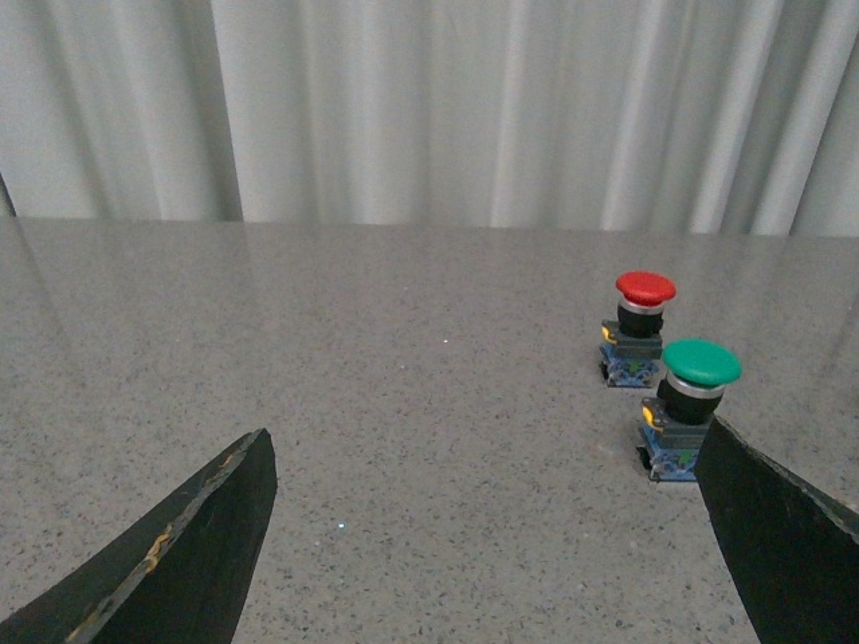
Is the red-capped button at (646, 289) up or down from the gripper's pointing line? down
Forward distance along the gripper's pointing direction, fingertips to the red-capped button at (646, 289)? 23.8 cm
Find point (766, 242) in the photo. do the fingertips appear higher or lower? lower
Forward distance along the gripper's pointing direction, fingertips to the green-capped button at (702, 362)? 14.8 cm
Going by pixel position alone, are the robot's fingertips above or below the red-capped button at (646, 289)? below
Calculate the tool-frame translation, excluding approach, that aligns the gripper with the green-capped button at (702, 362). right: 12.9 cm, down: 8.3 cm
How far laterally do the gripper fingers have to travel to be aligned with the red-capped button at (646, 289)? right: 13.3 cm
